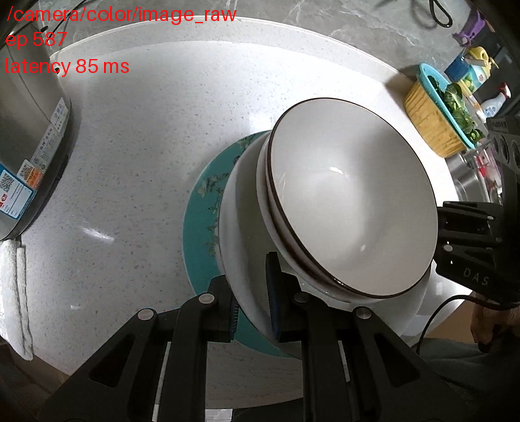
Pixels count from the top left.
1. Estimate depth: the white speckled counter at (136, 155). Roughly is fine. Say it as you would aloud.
twenty centimetres
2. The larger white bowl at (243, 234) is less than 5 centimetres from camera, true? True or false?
false
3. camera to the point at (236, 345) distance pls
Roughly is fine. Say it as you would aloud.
sixteen centimetres
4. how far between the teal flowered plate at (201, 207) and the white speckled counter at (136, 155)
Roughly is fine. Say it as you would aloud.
twelve centimetres
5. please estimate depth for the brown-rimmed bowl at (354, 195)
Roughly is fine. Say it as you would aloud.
fourteen centimetres
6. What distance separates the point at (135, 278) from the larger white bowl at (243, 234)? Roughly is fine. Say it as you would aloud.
fourteen centimetres
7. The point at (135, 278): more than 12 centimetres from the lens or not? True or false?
true
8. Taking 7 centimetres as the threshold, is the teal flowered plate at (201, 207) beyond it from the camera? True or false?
true
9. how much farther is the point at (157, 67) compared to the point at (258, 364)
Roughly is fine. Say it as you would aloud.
ten centimetres
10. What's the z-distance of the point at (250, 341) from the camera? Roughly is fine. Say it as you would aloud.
thirteen centimetres
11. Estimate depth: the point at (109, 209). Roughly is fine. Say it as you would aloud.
eighteen centimetres
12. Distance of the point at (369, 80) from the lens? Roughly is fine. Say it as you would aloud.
thirty-nine centimetres
